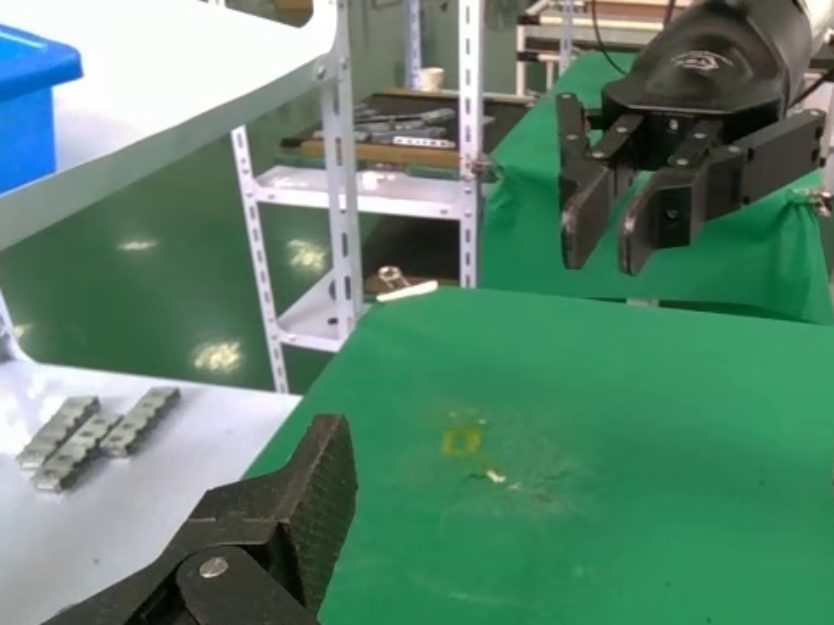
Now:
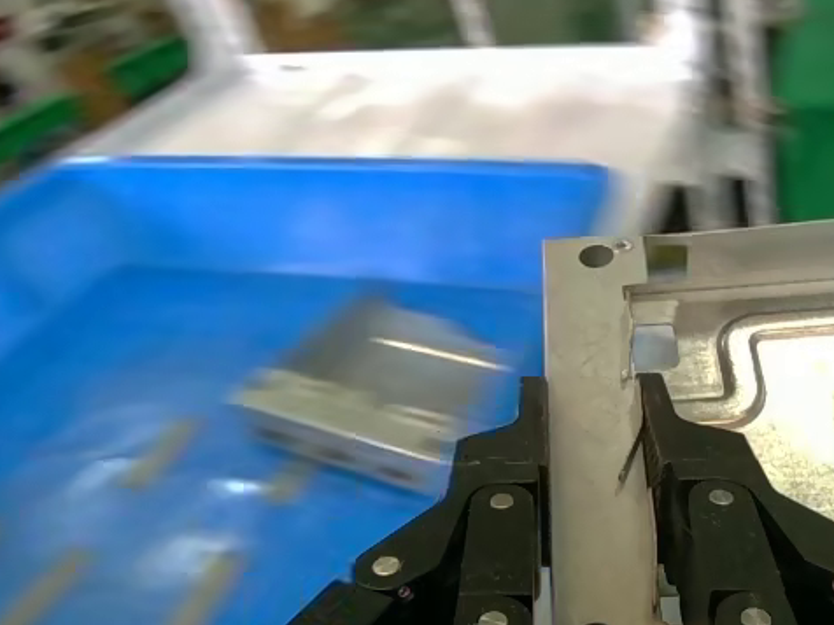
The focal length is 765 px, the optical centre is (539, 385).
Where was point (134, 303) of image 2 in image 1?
out of view
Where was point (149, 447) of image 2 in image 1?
out of view
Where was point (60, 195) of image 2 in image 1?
out of view
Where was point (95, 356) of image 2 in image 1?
out of view
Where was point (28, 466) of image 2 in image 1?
out of view
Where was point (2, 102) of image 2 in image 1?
out of view
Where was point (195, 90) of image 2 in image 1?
out of view
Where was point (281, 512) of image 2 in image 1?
out of view
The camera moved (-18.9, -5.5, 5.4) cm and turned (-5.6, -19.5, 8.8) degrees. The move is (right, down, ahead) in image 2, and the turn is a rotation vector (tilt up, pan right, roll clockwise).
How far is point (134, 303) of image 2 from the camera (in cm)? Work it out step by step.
In image 1: out of view, so can't triangulate
Depth by eye ≈ 47.1 cm
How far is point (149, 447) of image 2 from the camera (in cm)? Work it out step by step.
In image 1: out of view, so can't triangulate
Depth by eye ≈ 37.2 cm
